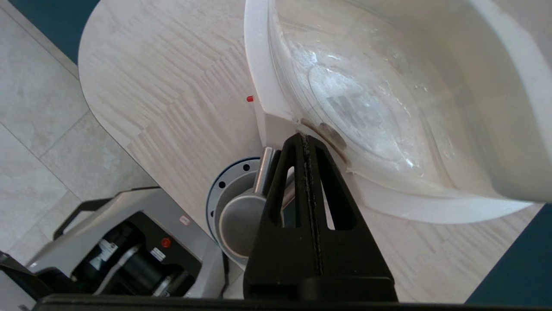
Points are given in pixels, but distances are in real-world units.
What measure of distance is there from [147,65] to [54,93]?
1067 millimetres

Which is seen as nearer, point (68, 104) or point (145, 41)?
point (145, 41)

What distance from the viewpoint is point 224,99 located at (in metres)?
0.382

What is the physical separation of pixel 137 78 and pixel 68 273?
0.824 m

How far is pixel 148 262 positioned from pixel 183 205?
0.649 meters

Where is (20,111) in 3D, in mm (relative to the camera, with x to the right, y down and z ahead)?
(-1056, -182, 1140)

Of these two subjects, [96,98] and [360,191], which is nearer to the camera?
[360,191]

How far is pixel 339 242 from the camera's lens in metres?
0.079

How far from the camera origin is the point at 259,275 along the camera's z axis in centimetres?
6.8

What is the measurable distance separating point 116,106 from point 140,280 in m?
0.708

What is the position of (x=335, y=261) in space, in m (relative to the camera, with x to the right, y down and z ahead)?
(0.015, 0.028, 0.073)

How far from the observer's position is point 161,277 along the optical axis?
34.55 inches

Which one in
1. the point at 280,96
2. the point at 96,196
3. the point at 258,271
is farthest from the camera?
the point at 96,196

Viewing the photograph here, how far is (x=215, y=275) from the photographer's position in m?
0.872

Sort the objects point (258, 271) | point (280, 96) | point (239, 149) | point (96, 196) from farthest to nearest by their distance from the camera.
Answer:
point (96, 196)
point (239, 149)
point (280, 96)
point (258, 271)

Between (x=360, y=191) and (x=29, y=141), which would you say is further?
(x=29, y=141)

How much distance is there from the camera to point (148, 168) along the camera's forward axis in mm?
372

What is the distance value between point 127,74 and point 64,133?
0.992 m

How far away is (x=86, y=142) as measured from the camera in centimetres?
112.2

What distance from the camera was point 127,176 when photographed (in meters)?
1.107

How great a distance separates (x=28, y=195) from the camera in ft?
3.632

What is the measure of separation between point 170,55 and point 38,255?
0.910 metres

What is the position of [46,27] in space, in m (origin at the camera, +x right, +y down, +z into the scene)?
(-0.560, -0.312, 0.674)
